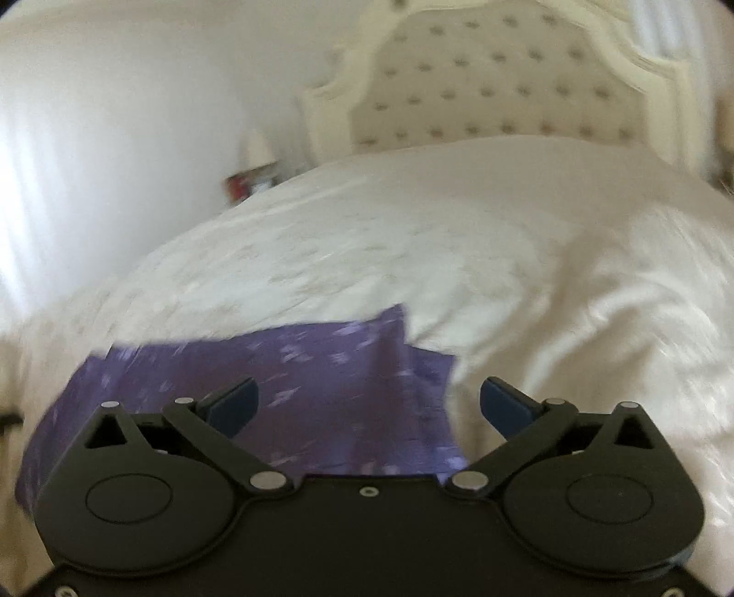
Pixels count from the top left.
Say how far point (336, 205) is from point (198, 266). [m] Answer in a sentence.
I get 0.402m.

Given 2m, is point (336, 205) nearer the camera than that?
Yes.

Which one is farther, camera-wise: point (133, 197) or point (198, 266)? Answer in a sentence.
The farther one is point (133, 197).

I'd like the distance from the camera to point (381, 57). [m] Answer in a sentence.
That's 1.176m.

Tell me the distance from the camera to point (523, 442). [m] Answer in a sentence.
It's about 0.069m away.

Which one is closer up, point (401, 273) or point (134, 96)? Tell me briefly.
Closer: point (401, 273)

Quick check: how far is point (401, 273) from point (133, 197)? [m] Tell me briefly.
Around 1.523m, point to point.

